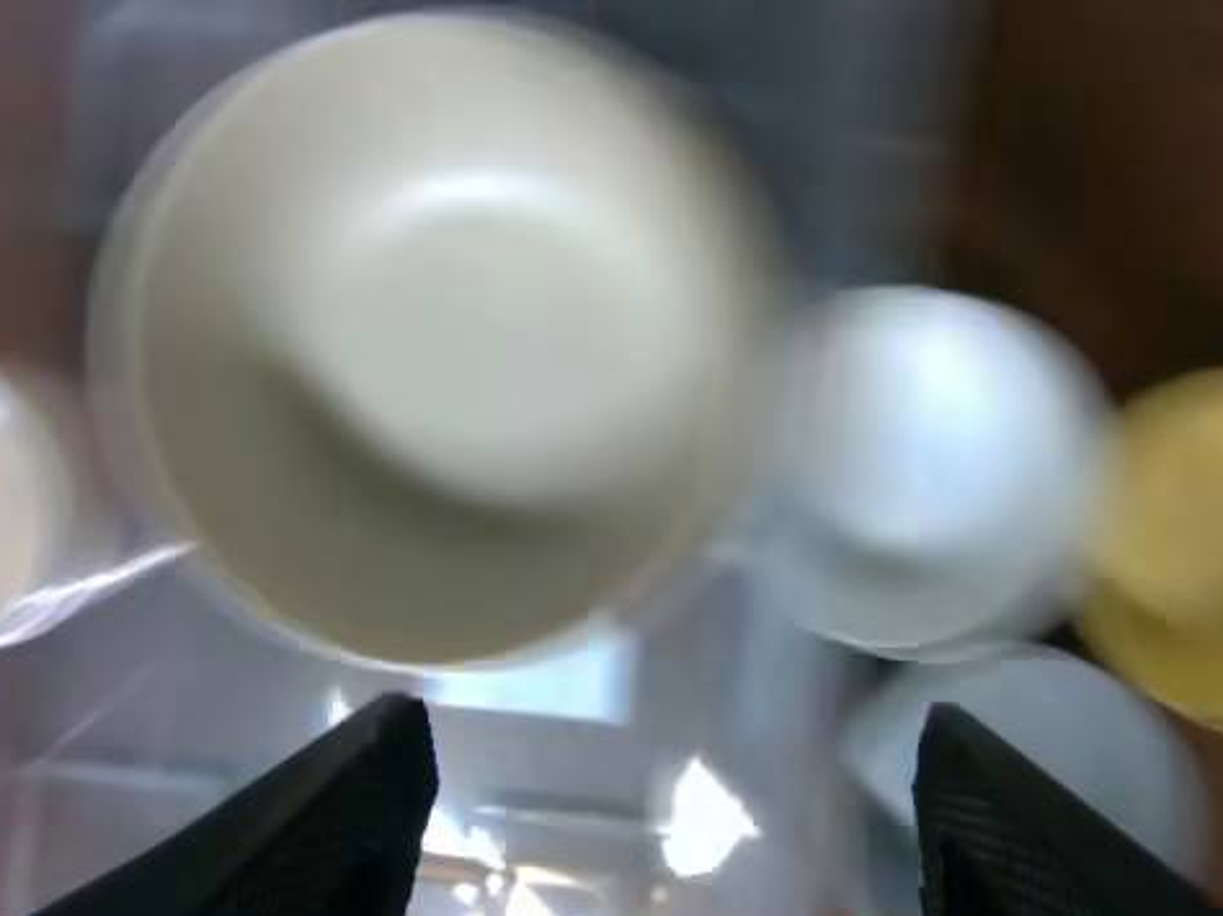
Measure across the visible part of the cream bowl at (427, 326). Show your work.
Real size ≈ 16.6 cm
Opposite edges: (249, 71), (634, 588)
Size in pixels = √((634 - 249)² + (588 - 71)²) = 645 px
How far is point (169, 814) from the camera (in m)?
0.317
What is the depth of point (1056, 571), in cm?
28.0
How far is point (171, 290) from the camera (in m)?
0.230
